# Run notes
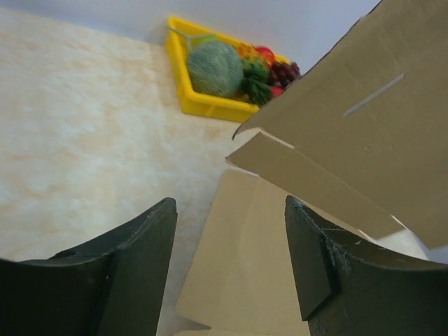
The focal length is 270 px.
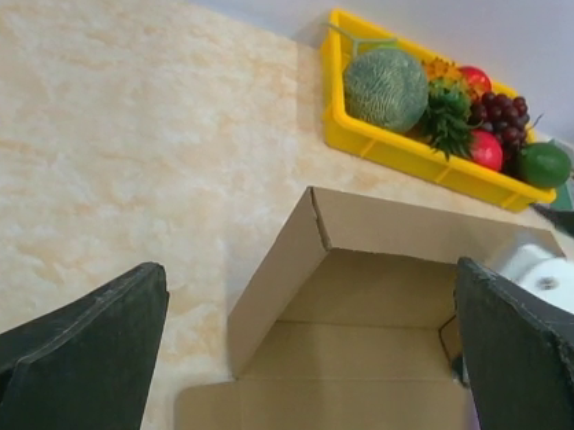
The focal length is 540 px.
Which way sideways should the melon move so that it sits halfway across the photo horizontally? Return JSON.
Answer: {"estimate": "left"}
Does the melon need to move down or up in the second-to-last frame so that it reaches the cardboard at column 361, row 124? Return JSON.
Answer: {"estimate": "down"}
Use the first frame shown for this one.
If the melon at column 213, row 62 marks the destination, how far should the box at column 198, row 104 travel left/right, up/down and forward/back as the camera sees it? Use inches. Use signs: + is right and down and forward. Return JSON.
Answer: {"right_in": 1.2, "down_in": -2.8, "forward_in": -1.0}
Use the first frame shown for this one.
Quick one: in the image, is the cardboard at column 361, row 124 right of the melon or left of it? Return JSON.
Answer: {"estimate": "right"}
